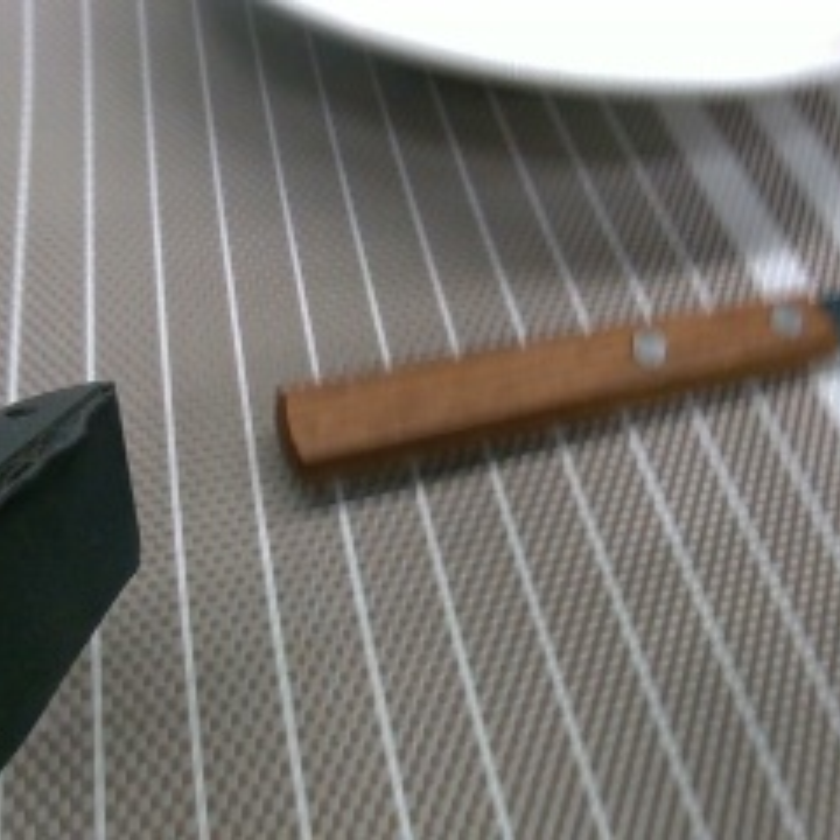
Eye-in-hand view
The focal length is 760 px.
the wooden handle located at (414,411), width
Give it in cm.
1.3

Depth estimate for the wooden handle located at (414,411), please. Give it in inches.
4.7

